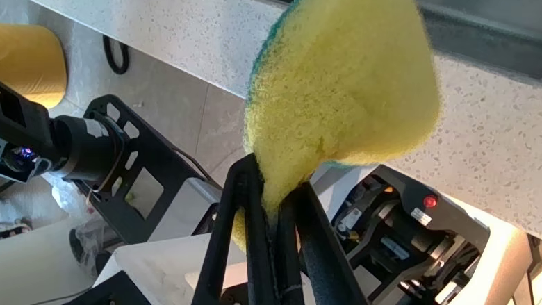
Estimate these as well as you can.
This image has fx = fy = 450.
Input: i need the depth for the spot at pixel (368, 269)
1: 1.07 m
2: 0.39 m
3: 0.65 m
4: 0.24 m
Output: 1
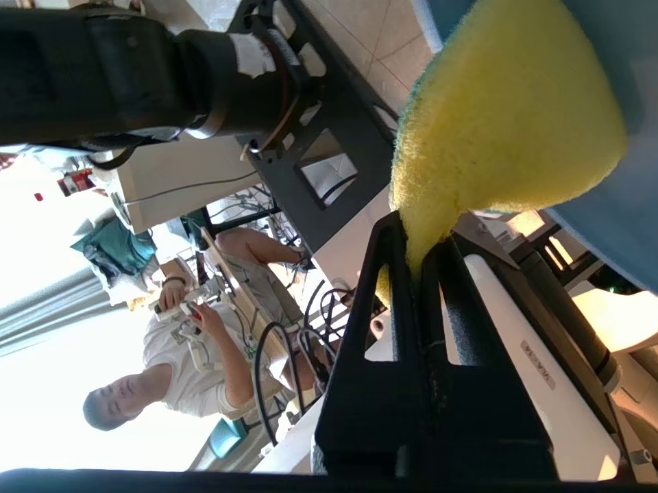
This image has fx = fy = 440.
Input: i need the depth for the spot at pixel (554, 369)
1: 0.32 m
2: 0.18 m
Output: 1
